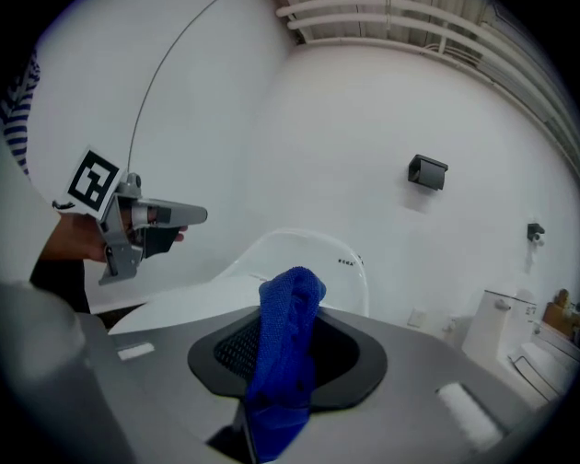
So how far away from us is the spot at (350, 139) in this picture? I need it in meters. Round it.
That's 0.65 meters.
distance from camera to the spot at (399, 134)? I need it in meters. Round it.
The spot at (399, 134) sits about 0.56 meters away.
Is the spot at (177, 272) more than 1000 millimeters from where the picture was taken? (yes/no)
no
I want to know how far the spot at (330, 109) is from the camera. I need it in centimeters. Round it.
It's roughly 69 centimeters from the lens.
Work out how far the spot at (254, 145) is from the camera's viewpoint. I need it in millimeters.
879 millimeters or so.
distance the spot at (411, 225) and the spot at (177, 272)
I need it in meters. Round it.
Close to 1.26 meters.
